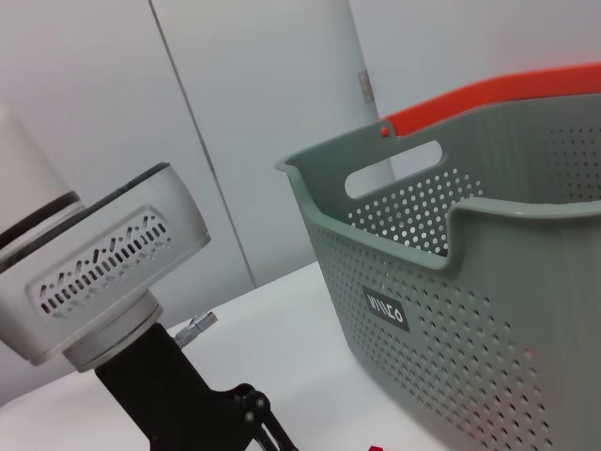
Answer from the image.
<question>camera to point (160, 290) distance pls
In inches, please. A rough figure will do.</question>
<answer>31 in</answer>
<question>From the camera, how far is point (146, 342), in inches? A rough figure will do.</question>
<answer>12 in</answer>
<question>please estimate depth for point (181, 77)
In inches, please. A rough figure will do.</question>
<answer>29 in</answer>
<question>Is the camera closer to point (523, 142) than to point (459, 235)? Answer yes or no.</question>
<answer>no</answer>
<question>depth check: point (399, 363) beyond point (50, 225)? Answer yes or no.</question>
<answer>yes</answer>
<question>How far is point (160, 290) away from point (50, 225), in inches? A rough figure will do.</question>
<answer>20 in</answer>
